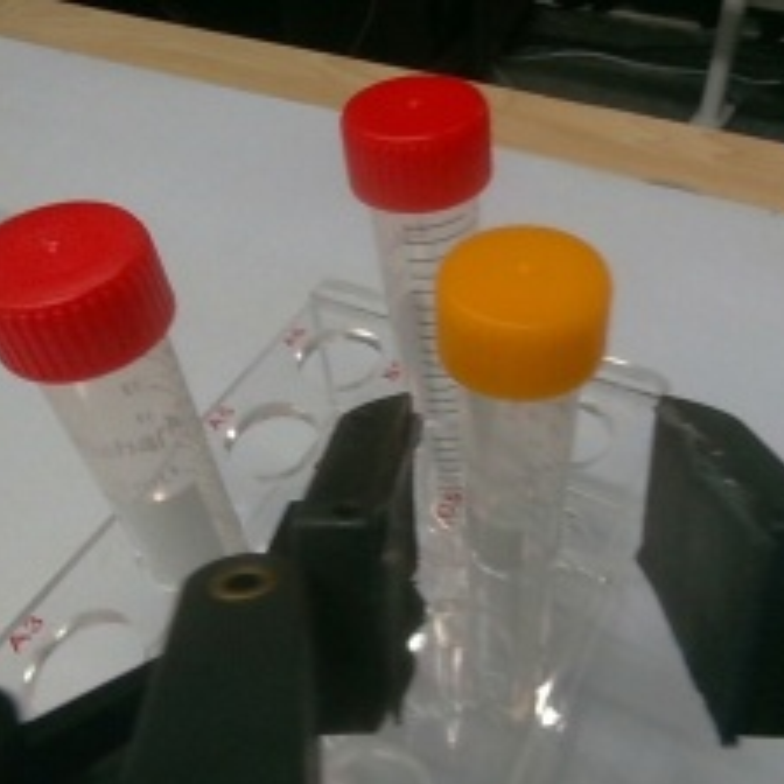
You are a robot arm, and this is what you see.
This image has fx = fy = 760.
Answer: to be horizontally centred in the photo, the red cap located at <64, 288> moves right.
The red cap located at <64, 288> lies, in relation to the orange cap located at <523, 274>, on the left side of it in the image.
